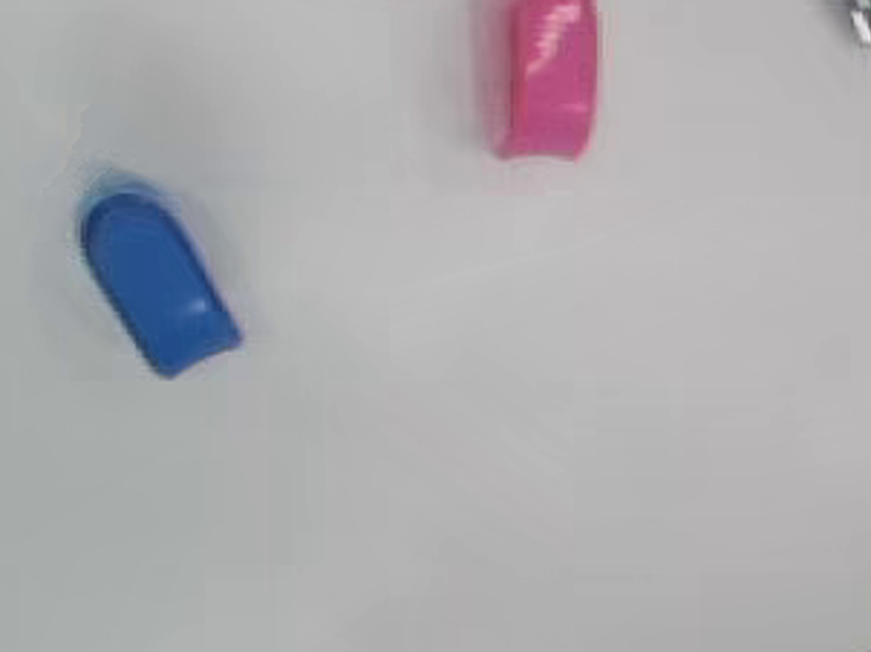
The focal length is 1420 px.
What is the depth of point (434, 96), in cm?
30.8
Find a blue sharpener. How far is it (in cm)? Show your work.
Pixel: (142, 258)
Edges: (105, 193), (198, 359)
Size in the image = √((198 − 105)² + (359 − 193)²) = 190 px
True size ≈ 3.5 cm
Depth = focal length × true size ÷ size in the image = 1420 × 3.5 ÷ 190 = 26.2 cm
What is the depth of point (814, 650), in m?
0.36
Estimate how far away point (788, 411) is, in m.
0.35
